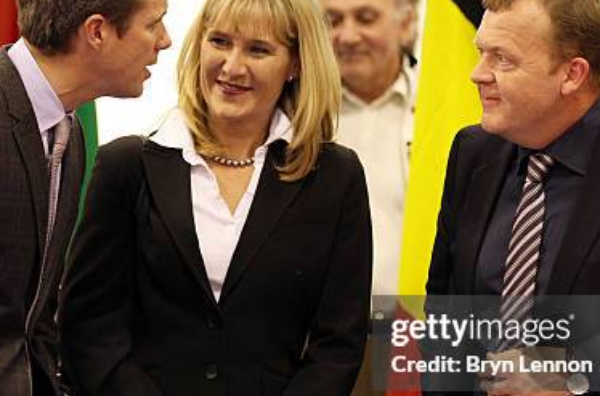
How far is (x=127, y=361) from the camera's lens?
16.7 ft

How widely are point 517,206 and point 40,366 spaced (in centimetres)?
86

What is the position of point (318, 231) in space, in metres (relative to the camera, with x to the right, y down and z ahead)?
(0.03, 0.06, 5.18)

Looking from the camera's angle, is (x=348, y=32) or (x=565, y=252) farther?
(x=348, y=32)

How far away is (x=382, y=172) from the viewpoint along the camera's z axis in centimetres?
778

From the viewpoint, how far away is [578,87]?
490cm

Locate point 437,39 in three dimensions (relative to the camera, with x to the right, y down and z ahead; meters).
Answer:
(0.33, -0.38, 6.93)

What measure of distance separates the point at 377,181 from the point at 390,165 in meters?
0.07

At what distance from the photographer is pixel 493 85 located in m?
4.95

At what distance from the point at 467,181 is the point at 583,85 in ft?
1.32

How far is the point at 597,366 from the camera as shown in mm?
4695

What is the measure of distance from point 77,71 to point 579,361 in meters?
0.94

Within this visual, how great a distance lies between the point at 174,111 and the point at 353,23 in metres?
2.78

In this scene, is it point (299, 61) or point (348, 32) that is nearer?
point (299, 61)

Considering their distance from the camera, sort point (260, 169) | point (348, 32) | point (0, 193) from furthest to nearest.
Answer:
point (348, 32) > point (260, 169) > point (0, 193)

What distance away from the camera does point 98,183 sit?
5159 millimetres

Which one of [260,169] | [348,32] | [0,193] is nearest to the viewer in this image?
[0,193]

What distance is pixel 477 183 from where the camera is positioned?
519cm

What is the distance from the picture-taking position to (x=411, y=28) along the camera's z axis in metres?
8.79

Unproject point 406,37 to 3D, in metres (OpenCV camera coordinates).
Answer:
(0.32, -0.47, 8.60)

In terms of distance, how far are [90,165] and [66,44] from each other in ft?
8.89

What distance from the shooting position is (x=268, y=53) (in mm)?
5226
